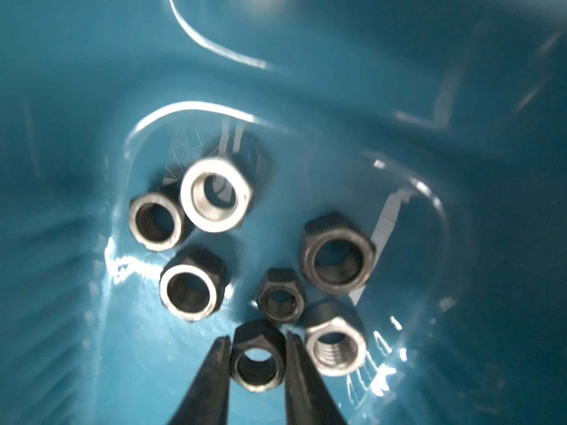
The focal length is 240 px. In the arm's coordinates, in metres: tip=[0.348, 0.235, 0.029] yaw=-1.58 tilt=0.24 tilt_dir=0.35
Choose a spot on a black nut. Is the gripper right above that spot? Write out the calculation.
Black nut: at (258, 362)
Spot straight below the gripper: (265, 325)
Offset right in the image ≈ -0.001 m
Offset up in the image ≈ -0.006 m
Image right, in the arm's axes = (cos(yaw), sin(yaw)) = (cos(-1.58), sin(-1.58)) = (-0.009, -1.000)
Image up, in the arm's axes = (-sin(yaw), cos(yaw)) = (1.000, -0.009)
Move = offset right × image right + offset up × image up = -0.001 × (-0.009, -1.000) + (-0.006) × (1.000, -0.009) = (-0.006, 0.001) m
Goal = tip + move = (0.348, 0.235) + (-0.006, 0.001) = (0.342, 0.236) m
Length of the move = √((-0.006)² + 0.001²) = 0.006 m
Lined up (within 0.02 m)? 0.006 < 0.02, so yes
